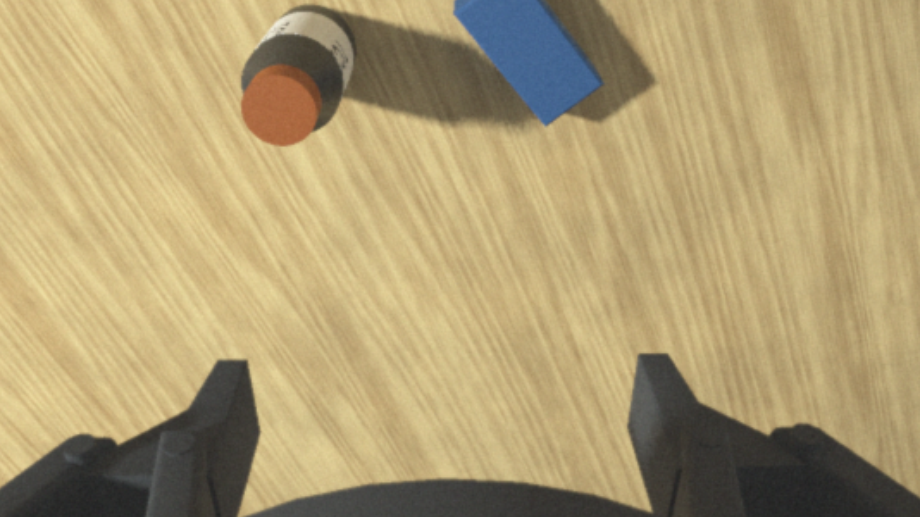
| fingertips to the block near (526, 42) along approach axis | 242mm |
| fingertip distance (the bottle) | 198mm |
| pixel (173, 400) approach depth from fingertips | 268mm |
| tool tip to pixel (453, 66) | 272mm |
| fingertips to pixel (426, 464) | left: 10mm; down: 306mm; forward: 264mm |
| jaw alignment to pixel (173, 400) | left: 172mm; down: 251mm |
